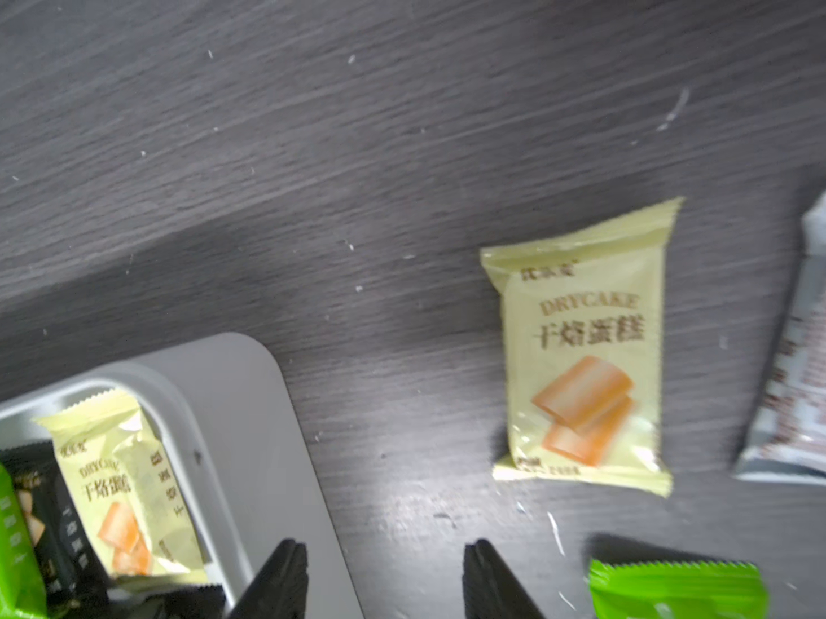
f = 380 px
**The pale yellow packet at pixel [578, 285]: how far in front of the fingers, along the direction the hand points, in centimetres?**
4.6 centimetres

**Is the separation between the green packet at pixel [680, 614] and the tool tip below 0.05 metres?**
No

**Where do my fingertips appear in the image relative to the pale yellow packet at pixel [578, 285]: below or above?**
Below

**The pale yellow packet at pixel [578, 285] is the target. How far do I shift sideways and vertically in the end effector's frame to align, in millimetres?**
54 millimetres right, then 51 millimetres up

